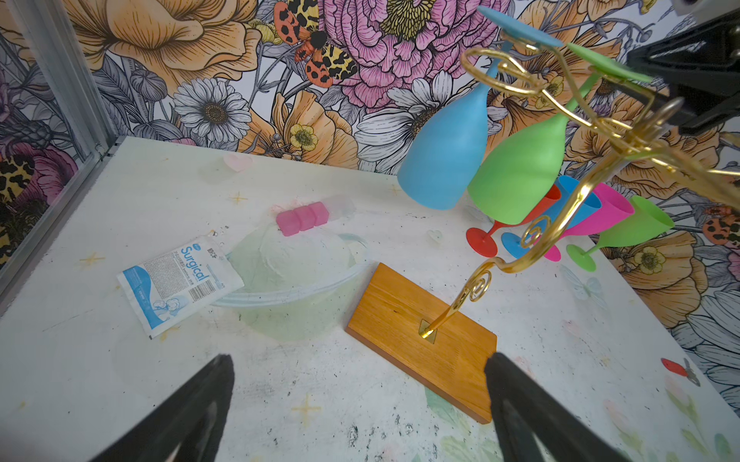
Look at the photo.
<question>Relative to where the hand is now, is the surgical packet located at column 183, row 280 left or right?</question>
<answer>Confirmed: left.</answer>
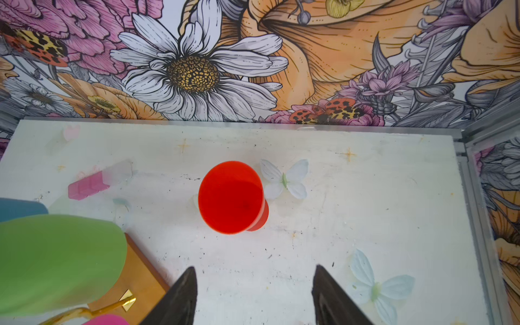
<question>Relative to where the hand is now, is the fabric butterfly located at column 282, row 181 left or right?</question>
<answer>Confirmed: right.</answer>
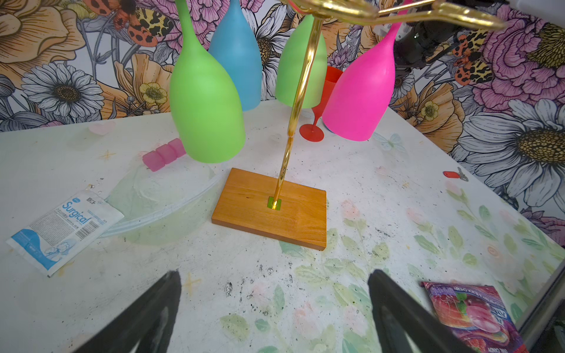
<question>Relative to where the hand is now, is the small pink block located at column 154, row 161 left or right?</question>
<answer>Confirmed: left.</answer>
